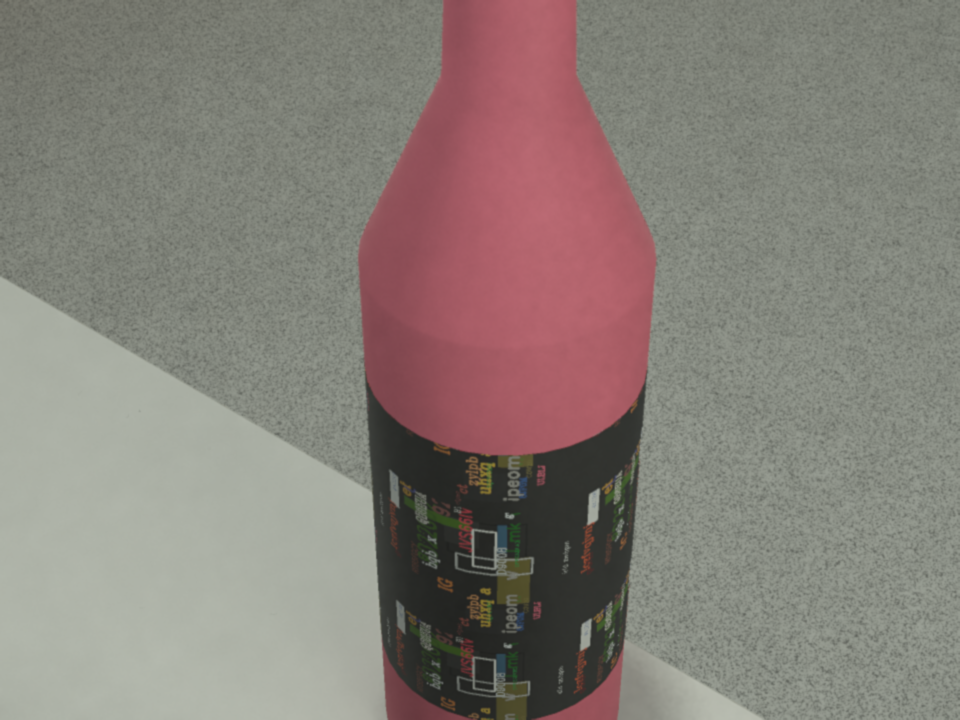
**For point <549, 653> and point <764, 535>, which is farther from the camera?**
point <764, 535>

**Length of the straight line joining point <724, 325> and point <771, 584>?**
36 cm

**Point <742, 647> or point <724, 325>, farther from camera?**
point <724, 325>

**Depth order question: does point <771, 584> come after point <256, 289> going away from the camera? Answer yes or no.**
no

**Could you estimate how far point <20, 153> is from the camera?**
205 cm

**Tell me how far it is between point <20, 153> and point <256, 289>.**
40 cm

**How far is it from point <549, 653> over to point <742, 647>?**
103 cm

